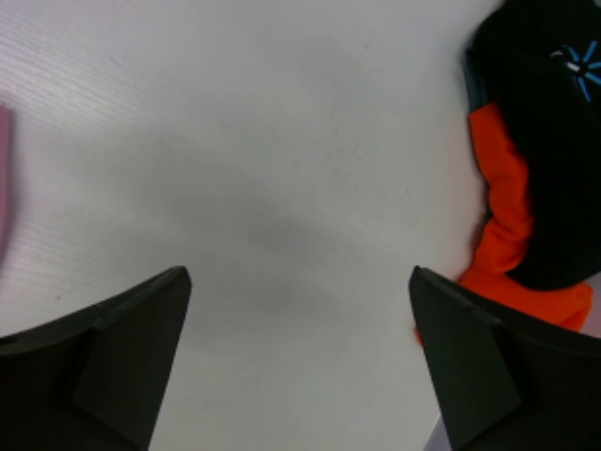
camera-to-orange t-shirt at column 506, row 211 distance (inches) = 13
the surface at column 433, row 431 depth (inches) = 16
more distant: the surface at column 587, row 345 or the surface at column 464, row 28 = surface at column 464, row 28
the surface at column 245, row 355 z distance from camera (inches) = 11
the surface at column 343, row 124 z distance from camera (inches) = 11
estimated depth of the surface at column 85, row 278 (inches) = 9
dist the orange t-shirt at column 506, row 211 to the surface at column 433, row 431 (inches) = 10
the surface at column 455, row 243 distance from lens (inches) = 14
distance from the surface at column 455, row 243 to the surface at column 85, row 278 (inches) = 12
